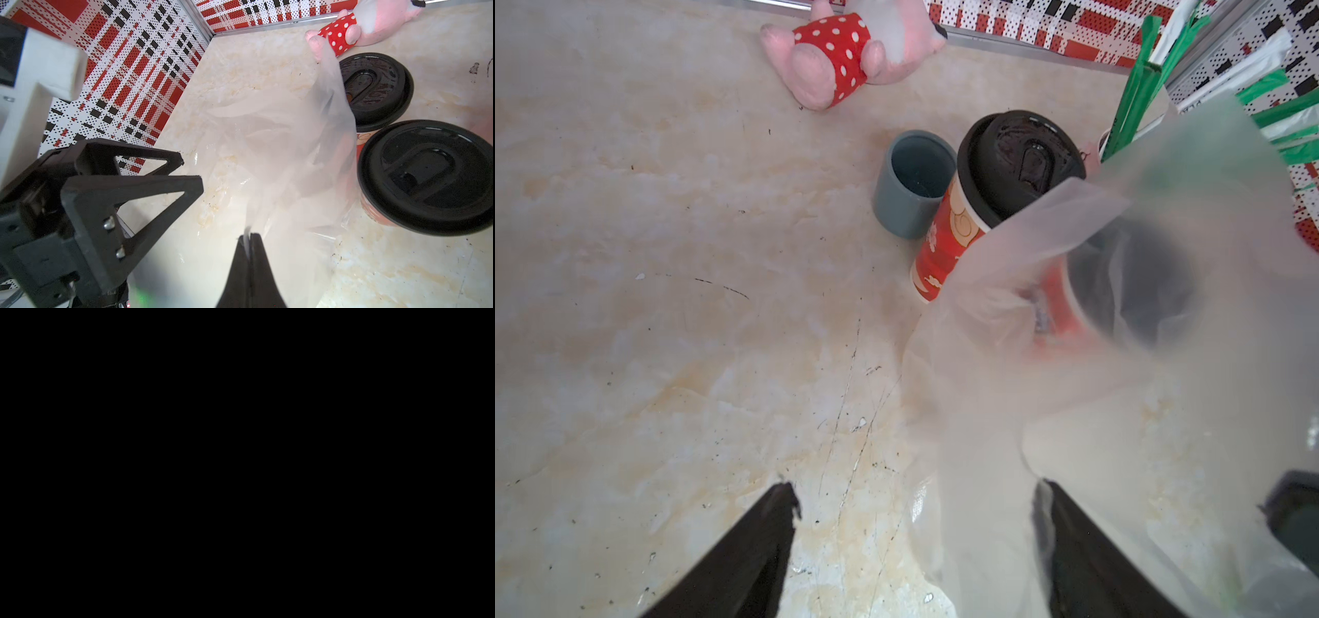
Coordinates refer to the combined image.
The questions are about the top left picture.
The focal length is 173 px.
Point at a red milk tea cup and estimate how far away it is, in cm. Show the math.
Position in the image: (426, 175)
Opposite edges: (425, 119), (425, 234)
Span in pixels = 234 − 119 = 115 px
Actual span ≈ 8.3 cm
Depth = focal length × actual span / span in pixels = 173 × 8.3 / 115 = 12.5 cm
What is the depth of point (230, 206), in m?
0.397
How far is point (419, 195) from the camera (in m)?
0.124
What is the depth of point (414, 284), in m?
0.233
